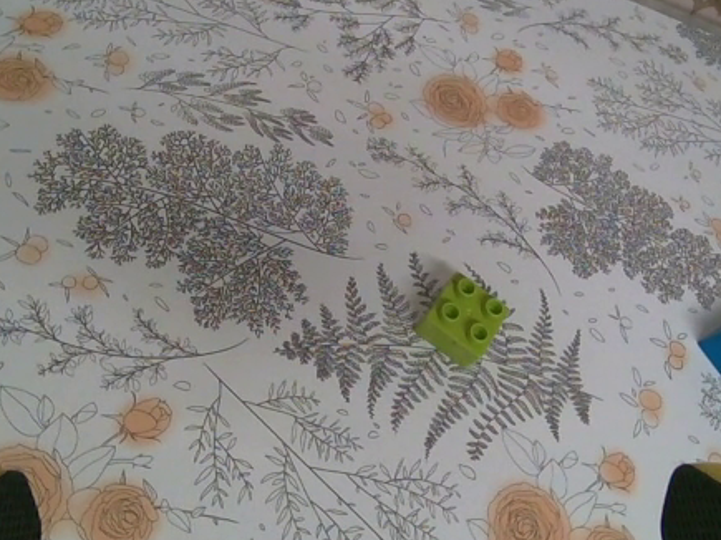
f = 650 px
depth of the light green brick
A rough figure will do. Spell it out.
Twelve inches
